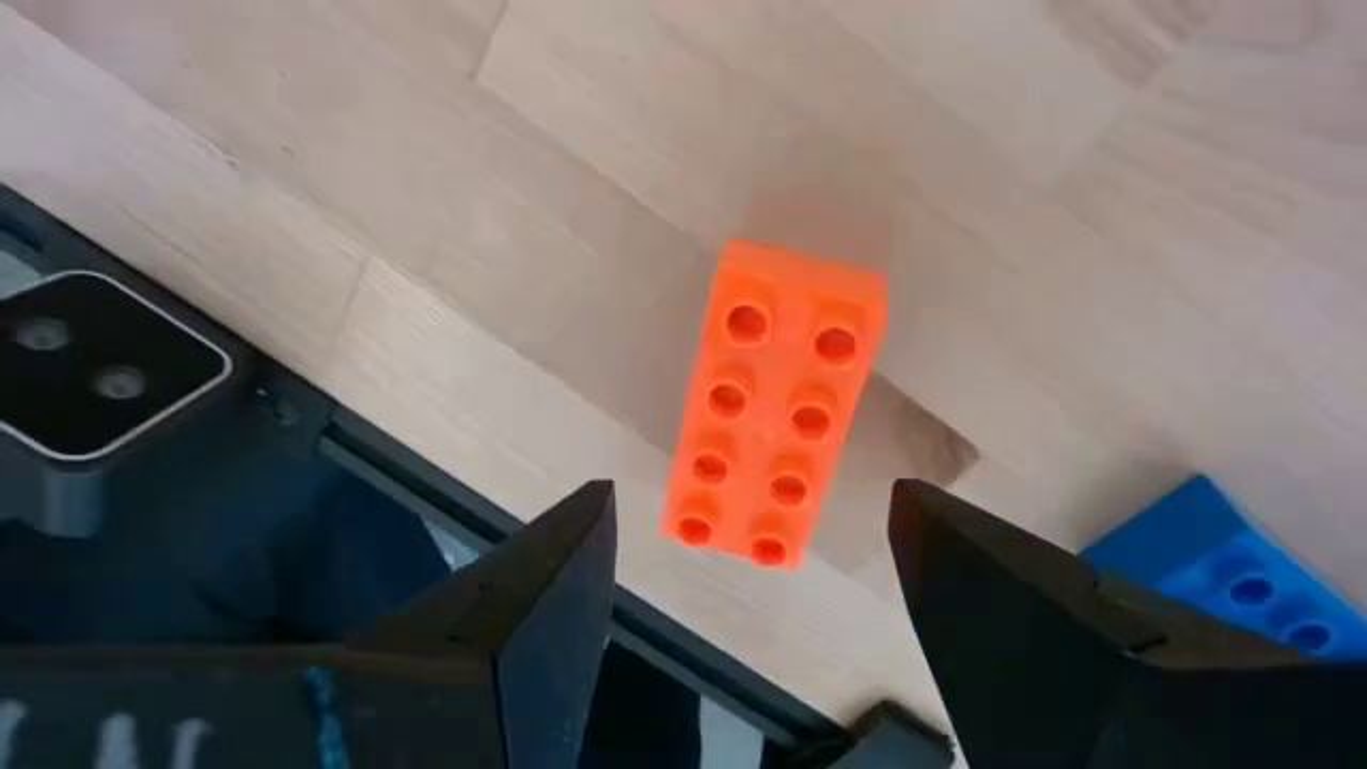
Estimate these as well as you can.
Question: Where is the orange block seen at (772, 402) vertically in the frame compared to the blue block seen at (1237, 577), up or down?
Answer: up

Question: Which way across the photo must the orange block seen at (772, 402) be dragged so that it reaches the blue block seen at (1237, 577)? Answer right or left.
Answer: right

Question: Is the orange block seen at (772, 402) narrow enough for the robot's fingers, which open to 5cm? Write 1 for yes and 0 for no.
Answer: 1

